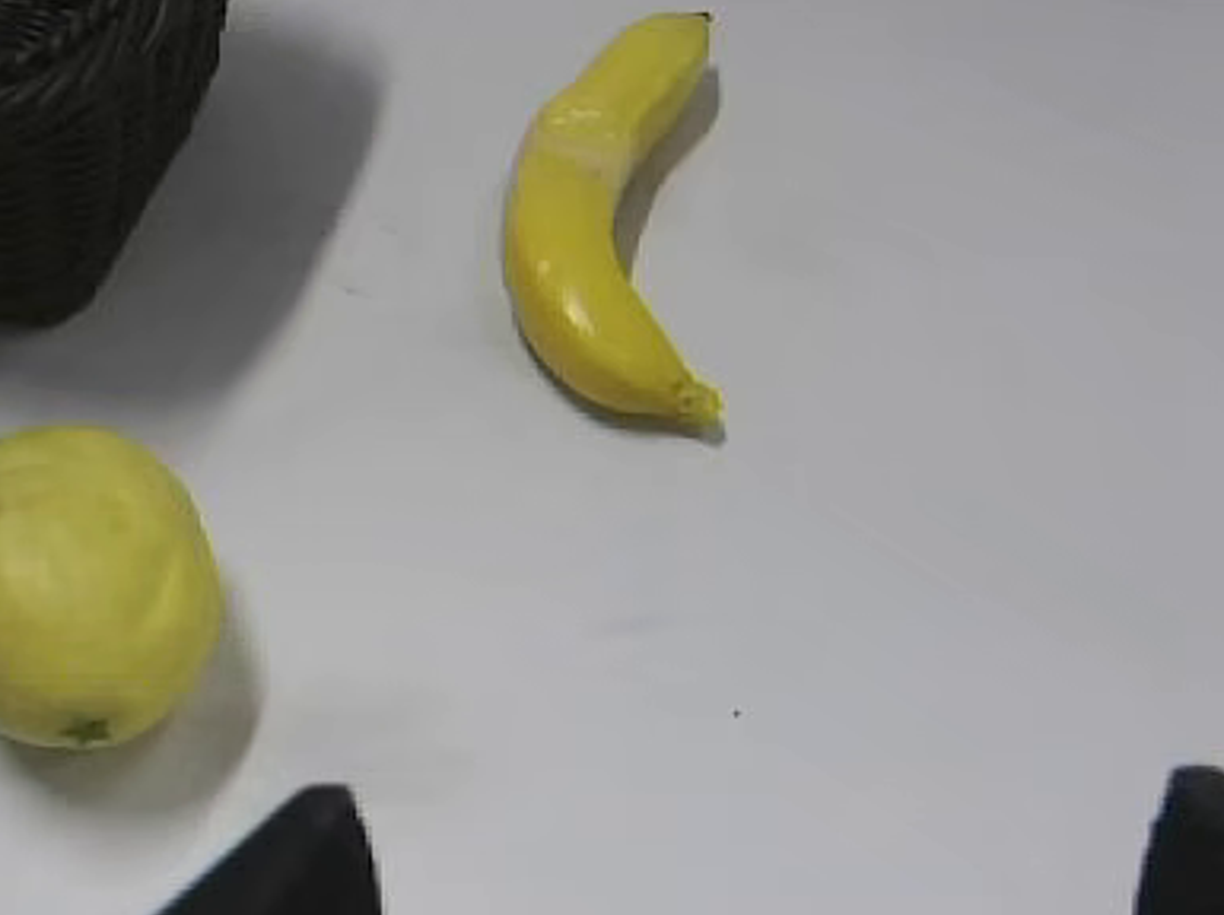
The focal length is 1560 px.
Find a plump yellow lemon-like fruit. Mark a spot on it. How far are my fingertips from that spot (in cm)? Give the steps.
Where the fingertips would meet: at (771, 911), depth ~ 12.1 cm
Plump yellow lemon-like fruit: at (71, 582), depth ~ 35.2 cm
Forward = object depth - fingertip depth = 35.2 - 12.1 = 23.1 cm
Right of the fingertips ~ -15.9 cm
Down from the fingertips ~ -2.6 cm
Straight-line distance = sqrt(forward**2 + right**2 + down**2) = sqrt(23.1**2 + (-15.9)**2 + (-2.6)**2) = 28.2 cm
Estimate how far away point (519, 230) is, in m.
0.49
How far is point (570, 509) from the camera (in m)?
0.45
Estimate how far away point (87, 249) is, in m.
0.46
